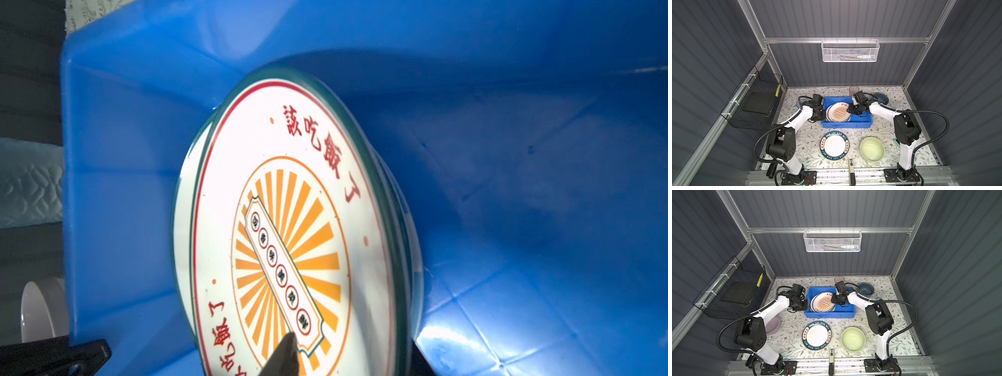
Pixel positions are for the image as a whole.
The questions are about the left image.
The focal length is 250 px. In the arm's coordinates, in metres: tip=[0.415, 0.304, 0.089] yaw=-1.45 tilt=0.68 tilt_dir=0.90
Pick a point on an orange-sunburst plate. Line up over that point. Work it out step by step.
Orange-sunburst plate: at (281, 225)
Going straight down, the gripper lands at: (352, 338)
Offset right in the image ≈ -0.053 m
Offset up in the image ≈ 0.039 m
Image right, in the arm's axes = (cos(yaw), sin(yaw)) = (cos(-1.45), sin(-1.45)) = (0.121, -0.993)
Image up, in the arm's axes = (-sin(yaw), cos(yaw)) = (0.993, 0.121)
Move = offset right × image right + offset up × image up = -0.053 × (0.121, -0.993) + 0.039 × (0.993, 0.121) = (0.032, 0.057) m
Goal = tip + move = (0.415, 0.304) + (0.032, 0.057) = (0.447, 0.361) m
Distance to move = √(0.032² + 0.057²) = 0.065 m
Already lined up (within 0.02 m)? 0.065 ≥ 0.02, so no
